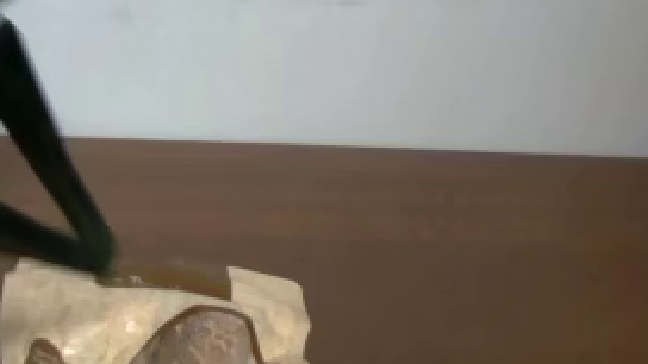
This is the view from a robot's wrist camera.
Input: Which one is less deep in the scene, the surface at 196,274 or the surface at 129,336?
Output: The surface at 129,336
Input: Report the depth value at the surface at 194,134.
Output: 636 mm
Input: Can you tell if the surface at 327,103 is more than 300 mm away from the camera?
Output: Yes
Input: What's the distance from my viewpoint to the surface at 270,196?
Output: 549 mm
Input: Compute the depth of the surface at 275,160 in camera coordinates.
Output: 607 mm
